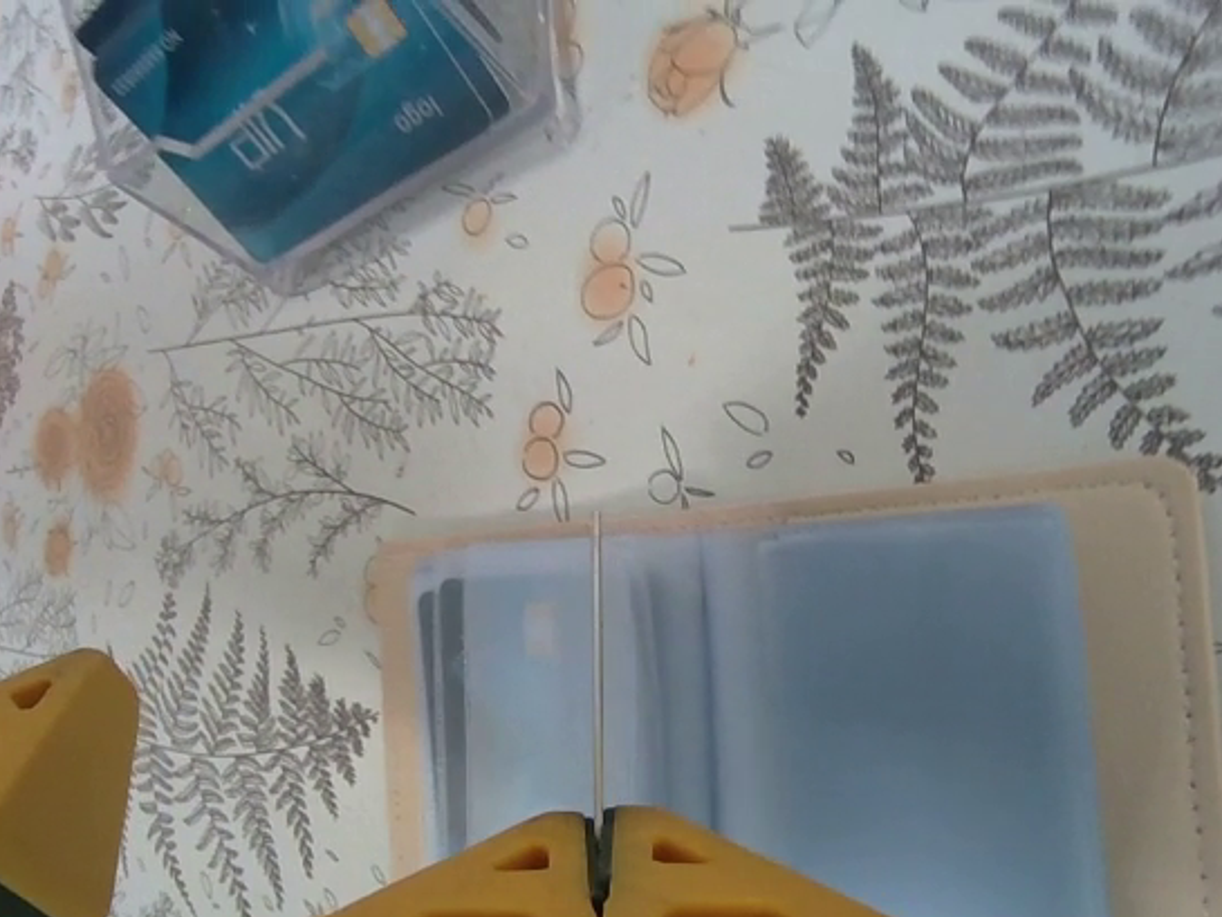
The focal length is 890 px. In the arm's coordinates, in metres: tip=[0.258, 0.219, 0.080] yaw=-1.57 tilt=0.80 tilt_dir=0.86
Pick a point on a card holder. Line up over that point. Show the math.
Card holder: pixel (886, 740)
Where the gripper would land: (847, 751)
Gap right in the picture ≈ 0.007 m
Gap up in the picture ≈ 0.003 m
Picture right, in the arm's axes = (cos(yaw), sin(yaw)) = (cos(-1.57), sin(-1.57)) = (0.001, -1.000)
Picture up, in the arm's axes = (-sin(yaw), cos(yaw)) = (1.000, 0.001)
Move = gap right × picture right + gap up × picture up = 0.007 × (0.001, -1.000) + 0.003 × (1.000, 0.001) = (0.003, -0.007) m
Target = tip + move = (0.258, 0.219) + (0.003, -0.007) = (0.261, 0.212) m
Distance to move = √(0.003² + (-0.007)²) = 0.008 m
Lined up before the move (within 0.02 m)? 0.008 < 0.02, so yes
